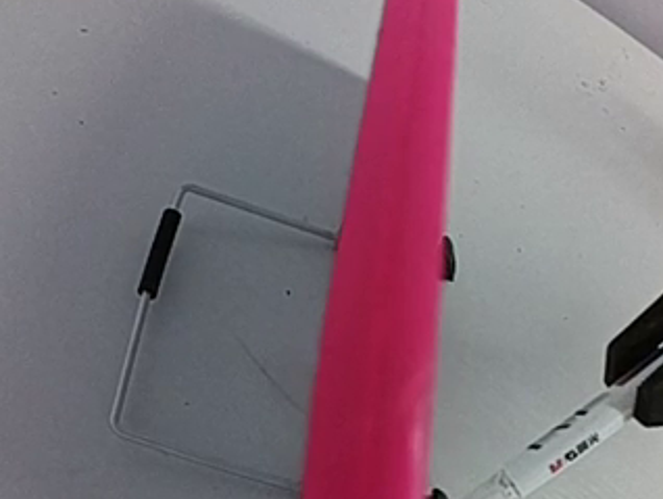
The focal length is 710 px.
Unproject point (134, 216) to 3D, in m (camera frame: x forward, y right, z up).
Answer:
(0.405, -0.115, 0.020)

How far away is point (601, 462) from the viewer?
1.253 feet

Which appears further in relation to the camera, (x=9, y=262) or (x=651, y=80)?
(x=651, y=80)

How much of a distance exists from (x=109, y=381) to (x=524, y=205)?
0.309 m

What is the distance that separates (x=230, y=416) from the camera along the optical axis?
346 millimetres

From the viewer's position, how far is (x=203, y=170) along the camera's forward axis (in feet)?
1.439

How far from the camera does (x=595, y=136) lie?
1.885 ft

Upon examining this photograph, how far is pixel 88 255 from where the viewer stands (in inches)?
15.01

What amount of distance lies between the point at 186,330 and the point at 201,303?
0.019m

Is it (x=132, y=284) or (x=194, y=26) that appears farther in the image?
(x=194, y=26)

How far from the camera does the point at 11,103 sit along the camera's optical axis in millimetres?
434

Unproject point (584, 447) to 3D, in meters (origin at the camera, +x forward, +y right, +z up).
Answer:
(0.167, 0.064, -0.050)

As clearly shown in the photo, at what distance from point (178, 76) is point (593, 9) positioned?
485mm

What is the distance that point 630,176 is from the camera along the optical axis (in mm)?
554

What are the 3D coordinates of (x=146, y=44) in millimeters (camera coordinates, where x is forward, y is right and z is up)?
(498, -136, 151)

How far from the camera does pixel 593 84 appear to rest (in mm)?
625

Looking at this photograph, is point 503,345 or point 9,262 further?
point 503,345

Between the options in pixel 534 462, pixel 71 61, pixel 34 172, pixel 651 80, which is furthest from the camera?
pixel 651 80

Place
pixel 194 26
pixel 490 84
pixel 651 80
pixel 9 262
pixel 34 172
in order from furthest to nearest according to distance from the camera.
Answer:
pixel 651 80, pixel 490 84, pixel 194 26, pixel 34 172, pixel 9 262

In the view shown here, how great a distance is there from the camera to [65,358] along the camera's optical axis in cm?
34.2

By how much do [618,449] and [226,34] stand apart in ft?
1.325

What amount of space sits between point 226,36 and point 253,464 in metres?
0.331

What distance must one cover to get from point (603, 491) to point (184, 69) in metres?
0.393
